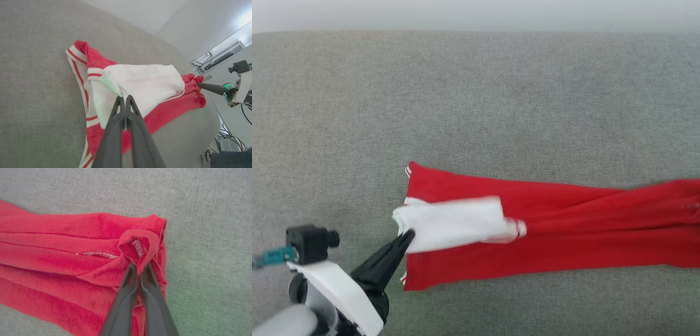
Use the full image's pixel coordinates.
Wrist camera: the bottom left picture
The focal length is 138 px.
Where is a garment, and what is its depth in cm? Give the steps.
Pixel: (40, 253)
Endpoints: (49, 321), (64, 215)
Span in pixels = √((64 − 49)² + (321 − 215)²) = 107 px
Actual span ≈ 10.4 cm
Depth = focal length × actual span ÷ span in pixels = 138 × 10.4 ÷ 107 = 13.4 cm
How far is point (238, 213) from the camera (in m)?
0.13
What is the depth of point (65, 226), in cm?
13.5
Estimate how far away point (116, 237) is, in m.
0.13
